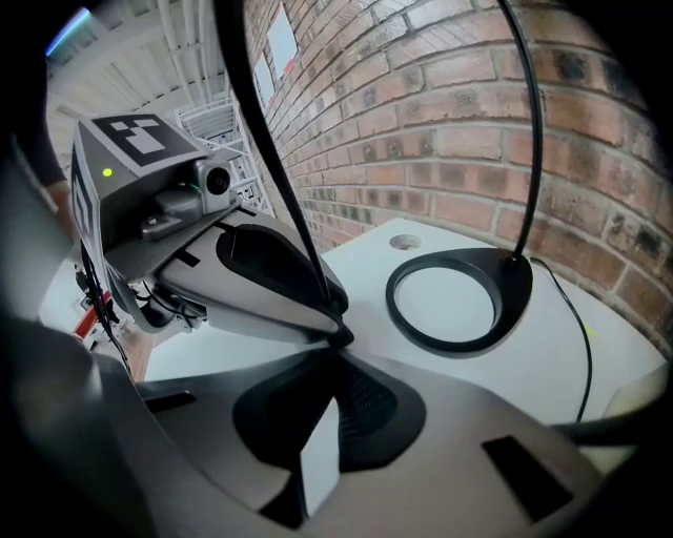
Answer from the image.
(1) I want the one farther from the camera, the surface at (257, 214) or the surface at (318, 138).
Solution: The surface at (318, 138)
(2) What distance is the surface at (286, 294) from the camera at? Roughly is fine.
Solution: 10 cm
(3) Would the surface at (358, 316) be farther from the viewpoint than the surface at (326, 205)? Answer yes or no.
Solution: No
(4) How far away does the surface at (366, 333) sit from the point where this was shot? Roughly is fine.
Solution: 15 cm
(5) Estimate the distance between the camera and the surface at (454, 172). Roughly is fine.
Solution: 21 cm
